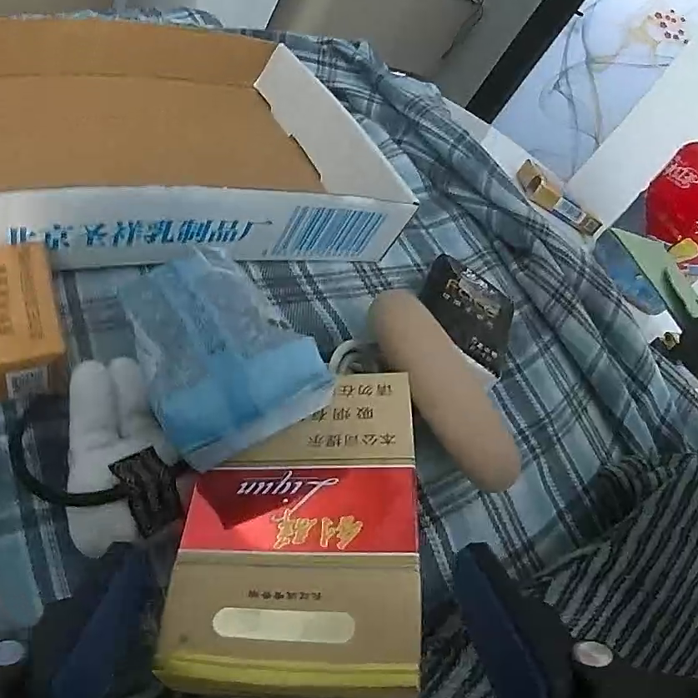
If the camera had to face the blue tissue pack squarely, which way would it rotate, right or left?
left
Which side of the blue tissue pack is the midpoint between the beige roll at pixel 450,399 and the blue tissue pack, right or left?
right
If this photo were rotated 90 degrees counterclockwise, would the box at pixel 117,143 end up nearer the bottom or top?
bottom
